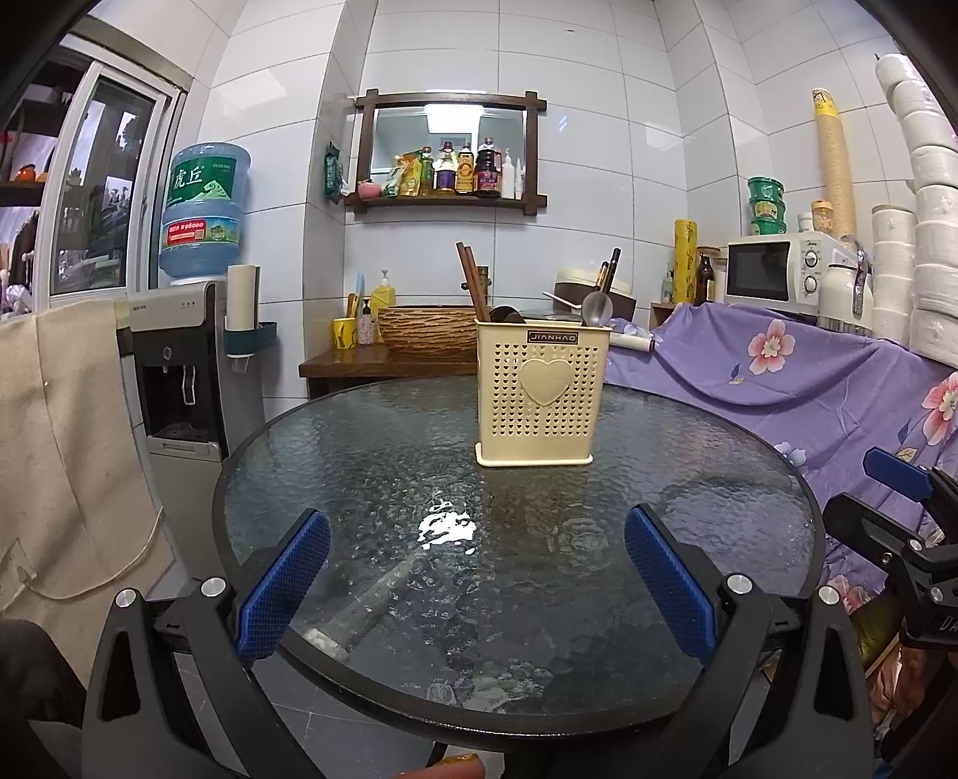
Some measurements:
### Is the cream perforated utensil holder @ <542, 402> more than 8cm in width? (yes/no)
Yes.

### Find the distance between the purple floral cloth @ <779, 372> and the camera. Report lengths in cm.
Approximately 69.1cm.

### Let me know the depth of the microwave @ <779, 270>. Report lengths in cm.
77.4cm from the camera.

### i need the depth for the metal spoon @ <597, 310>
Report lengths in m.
Somewhere near 0.398m.

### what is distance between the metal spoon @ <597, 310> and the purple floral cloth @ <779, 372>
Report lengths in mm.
About 683mm apart.

